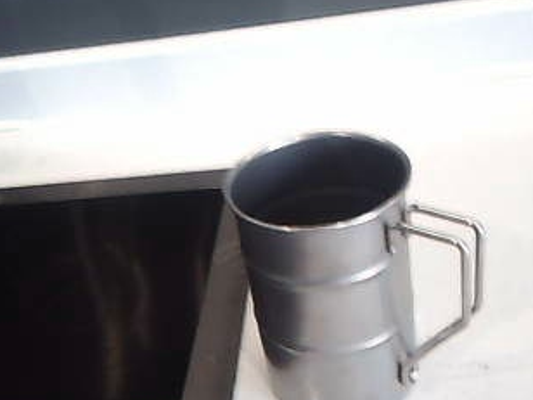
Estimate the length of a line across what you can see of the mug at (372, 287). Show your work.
True size ≈ 11.8 cm
Edges: (334, 133), (400, 398)
Size in pixels = √((400 - 334)² + (398 - 133)²) = 273 px
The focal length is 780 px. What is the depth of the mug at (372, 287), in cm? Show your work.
Distance = focal length · true size / size in pixels = 780 · 11.8 / 273 = 33.7 cm
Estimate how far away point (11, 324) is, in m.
0.594
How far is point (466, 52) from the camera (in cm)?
58.4
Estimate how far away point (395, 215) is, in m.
0.293
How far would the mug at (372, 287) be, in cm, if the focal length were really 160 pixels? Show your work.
Distance = focal length · true size / size in pixels = 160 · 11.8 / 273 = 6.9 cm
